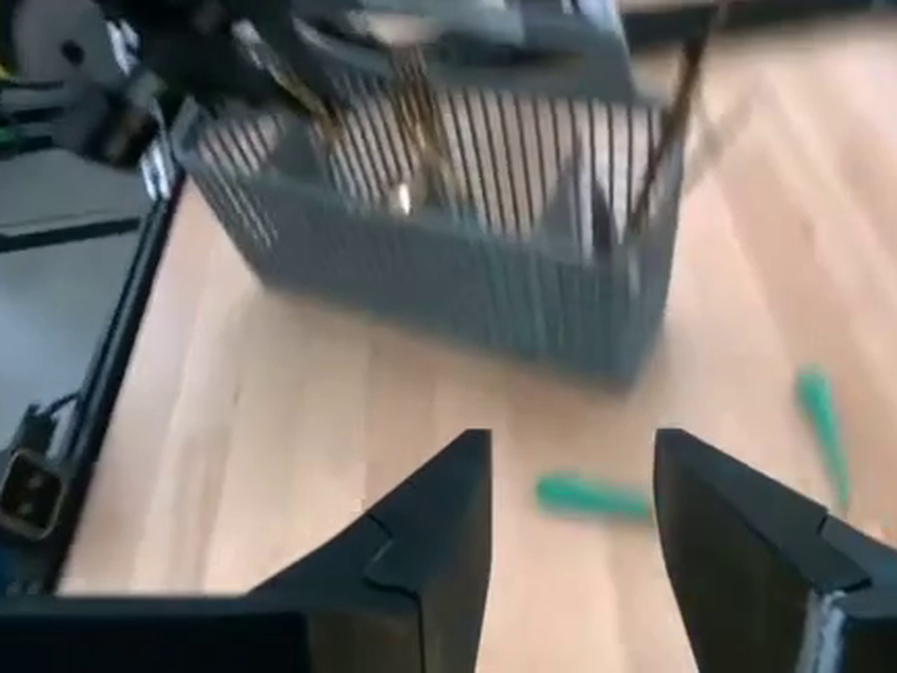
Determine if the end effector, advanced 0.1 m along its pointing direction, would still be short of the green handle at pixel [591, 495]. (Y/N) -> Y
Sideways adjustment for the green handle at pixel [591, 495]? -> Right 34 mm
